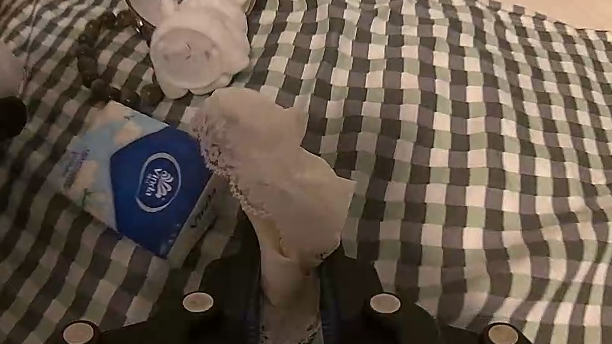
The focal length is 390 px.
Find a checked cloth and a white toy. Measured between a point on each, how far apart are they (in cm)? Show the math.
Checked cloth: at (496, 140), depth ~ 17.7 cm
White toy: at (200, 37), depth ~ 17.8 cm
Offset in the image plane ~ 15.4 cm
Depth offset = 17.8 - 17.7 = 0.1 cm
Distance = sqrt(offset in the image plane**2 + depth offset**2) = sqrt(15.4**2 + 0.1**2) = 15.4 cm
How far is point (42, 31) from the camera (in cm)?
23.8
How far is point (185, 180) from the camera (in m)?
0.149
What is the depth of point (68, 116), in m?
0.198
